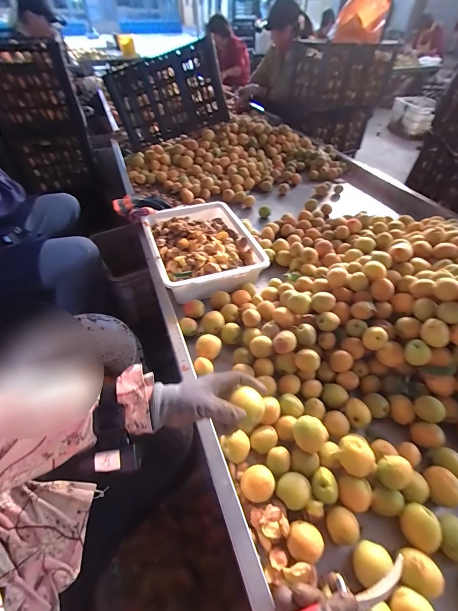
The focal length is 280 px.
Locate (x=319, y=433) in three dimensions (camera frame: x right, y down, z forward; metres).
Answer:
(0.142, 0.202, 0.445)

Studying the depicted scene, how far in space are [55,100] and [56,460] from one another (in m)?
1.455

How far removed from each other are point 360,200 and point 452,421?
983 millimetres

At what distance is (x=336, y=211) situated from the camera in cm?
122.5

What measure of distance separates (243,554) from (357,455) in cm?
20.8

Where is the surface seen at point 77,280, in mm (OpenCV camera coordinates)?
(-517, -85, 963)

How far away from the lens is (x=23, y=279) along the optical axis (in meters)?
0.899

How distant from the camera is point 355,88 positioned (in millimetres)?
1636

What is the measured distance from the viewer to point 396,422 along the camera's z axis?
52.7 cm

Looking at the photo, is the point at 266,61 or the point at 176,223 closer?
the point at 176,223

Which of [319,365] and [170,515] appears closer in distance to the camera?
[319,365]

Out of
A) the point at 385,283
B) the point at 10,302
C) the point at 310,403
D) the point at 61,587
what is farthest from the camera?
the point at 10,302

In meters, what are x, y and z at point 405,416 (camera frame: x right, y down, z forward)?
(0.322, 0.201, 0.515)

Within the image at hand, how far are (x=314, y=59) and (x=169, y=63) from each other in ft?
2.742

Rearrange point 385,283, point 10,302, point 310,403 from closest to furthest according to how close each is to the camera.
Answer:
point 310,403 → point 385,283 → point 10,302

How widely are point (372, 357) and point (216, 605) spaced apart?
0.572 metres

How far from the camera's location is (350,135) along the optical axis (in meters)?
1.830

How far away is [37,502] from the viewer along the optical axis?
0.371 metres

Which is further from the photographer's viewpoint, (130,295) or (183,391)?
(130,295)

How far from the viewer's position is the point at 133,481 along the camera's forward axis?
16.46 inches

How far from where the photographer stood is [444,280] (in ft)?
1.744

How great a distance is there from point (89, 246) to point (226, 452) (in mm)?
769

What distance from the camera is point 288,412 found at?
20.19 inches
